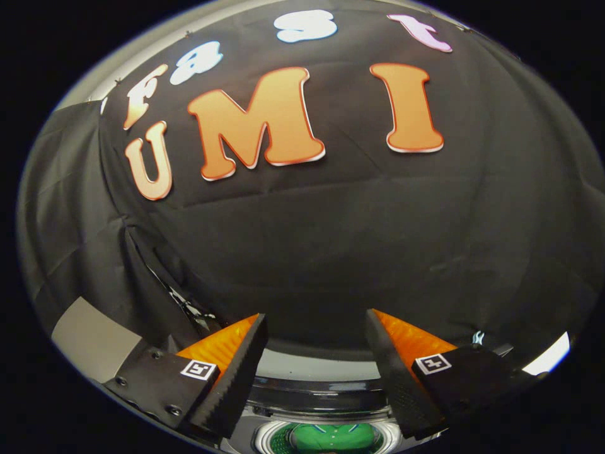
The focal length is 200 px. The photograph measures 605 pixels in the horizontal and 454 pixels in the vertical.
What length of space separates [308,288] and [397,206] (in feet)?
1.461

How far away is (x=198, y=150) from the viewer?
1.775ft

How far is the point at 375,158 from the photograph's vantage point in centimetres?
46.4

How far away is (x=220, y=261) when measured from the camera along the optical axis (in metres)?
0.755

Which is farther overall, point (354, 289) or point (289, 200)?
point (354, 289)

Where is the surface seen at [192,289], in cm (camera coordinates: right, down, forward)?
(-62.6, 39.8, 97.1)

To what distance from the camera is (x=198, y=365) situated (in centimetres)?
6.5

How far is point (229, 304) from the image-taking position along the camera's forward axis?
2.970 ft

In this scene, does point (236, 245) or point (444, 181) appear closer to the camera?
point (444, 181)

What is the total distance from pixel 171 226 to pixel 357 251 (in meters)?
0.743

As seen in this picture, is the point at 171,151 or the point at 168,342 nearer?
the point at 171,151

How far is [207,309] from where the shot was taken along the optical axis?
1.030 meters

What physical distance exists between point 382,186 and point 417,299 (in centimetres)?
50.4

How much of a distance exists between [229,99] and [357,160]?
1.400ft

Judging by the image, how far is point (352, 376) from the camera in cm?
90.5

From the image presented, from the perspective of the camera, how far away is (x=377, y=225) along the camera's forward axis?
541 mm

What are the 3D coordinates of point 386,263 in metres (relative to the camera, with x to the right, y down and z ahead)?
(0.261, 0.130, 0.587)
